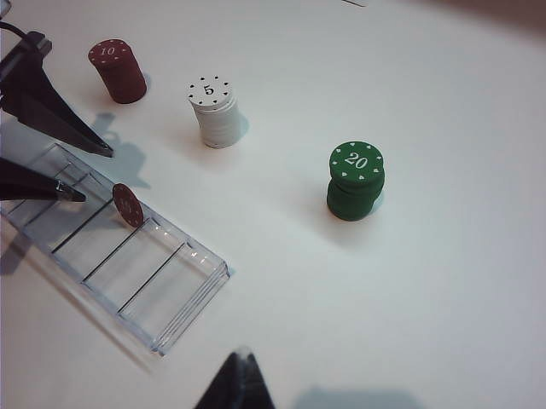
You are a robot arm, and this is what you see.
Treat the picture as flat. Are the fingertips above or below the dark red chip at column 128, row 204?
Below.

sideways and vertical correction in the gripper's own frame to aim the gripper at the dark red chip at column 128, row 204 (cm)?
Left by 11.5 cm; down by 8.2 cm.

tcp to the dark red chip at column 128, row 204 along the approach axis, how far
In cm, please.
Approximately 20.1 cm.

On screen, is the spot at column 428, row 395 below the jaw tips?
Yes.

